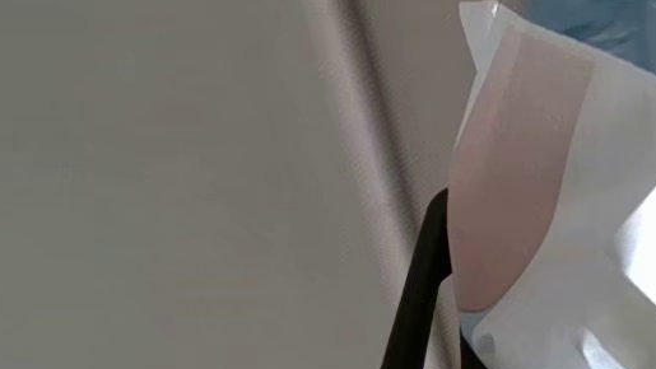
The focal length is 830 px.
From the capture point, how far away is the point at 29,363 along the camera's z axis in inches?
14.82

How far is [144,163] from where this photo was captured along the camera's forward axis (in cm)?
28.2

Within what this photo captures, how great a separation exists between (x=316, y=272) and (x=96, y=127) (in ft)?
0.289

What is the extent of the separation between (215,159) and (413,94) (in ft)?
0.234

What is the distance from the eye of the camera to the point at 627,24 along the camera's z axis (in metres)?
0.194

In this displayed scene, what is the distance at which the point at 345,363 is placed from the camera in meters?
0.281

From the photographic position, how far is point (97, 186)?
0.299 meters

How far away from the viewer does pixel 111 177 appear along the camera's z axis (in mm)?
293

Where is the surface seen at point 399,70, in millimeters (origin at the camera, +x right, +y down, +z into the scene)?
(20, -31, 227)

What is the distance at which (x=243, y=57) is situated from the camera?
242 mm

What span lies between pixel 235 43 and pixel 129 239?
0.098 m

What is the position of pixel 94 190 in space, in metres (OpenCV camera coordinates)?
(-0.080, 0.003, 0.300)

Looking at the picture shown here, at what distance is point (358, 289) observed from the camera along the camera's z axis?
26.3cm

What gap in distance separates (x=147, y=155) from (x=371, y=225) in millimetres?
81

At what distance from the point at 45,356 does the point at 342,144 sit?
199mm

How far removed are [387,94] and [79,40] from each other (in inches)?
4.07

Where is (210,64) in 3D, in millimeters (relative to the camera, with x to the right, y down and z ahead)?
(-33, -35, 249)

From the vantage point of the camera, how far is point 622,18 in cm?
19.5
